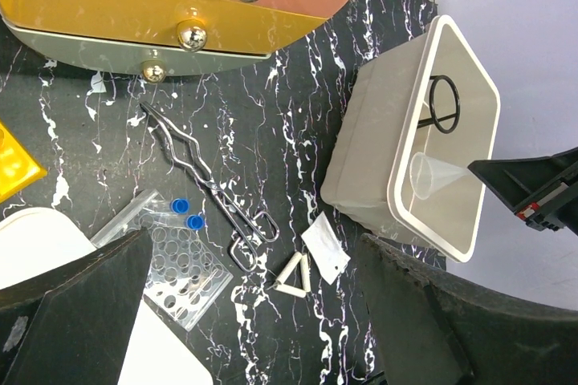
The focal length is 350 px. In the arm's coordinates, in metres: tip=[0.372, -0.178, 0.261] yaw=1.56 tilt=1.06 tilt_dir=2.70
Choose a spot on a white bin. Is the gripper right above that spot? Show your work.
White bin: at (368, 186)
Where the gripper would land: (106, 219)
Gap right in the image: about 0.280 m
Gap up in the image: about 0.040 m
Image right, in the arm's axes = (cos(yaw), sin(yaw)) = (cos(1.56), sin(1.56)) = (0.011, 1.000)
Image up, in the arm's axes = (-sin(yaw), cos(yaw)) = (-1.000, 0.011)
Move = gap right * image right + gap up * image up = 0.280 * (0.011, 1.000) + 0.040 * (-1.000, 0.011) = (-0.037, 0.280) m
Goal = tip + move = (0.372, -0.178) + (-0.037, 0.280) = (0.335, 0.102) m
Distance to move = sqrt((-0.037)^2 + 0.280^2) = 0.282 m
Lined up (within 0.02 m)? 0.282 >= 0.02, so no
